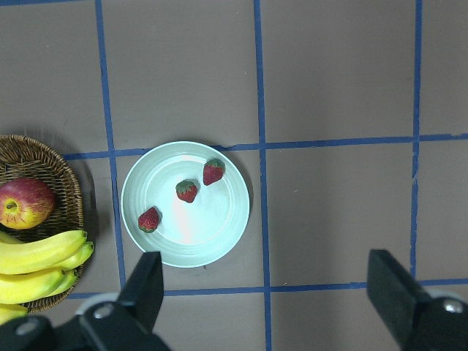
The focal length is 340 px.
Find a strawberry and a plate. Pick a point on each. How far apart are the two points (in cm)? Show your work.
Strawberry: at (186, 189), depth ≈ 51.3 cm
Plate: at (197, 232), depth ≈ 54.9 cm
Gap in the image plane ≈ 7.1 cm
Depth gap = 54.9 − 51.3 = 3.6 cm
Total distance = √(gap in the image plane² + depth gap²) = √(7.1² + 3.6²) = 8.0 cm
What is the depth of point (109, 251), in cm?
56.1
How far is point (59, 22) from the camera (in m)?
0.51
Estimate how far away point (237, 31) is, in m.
0.51
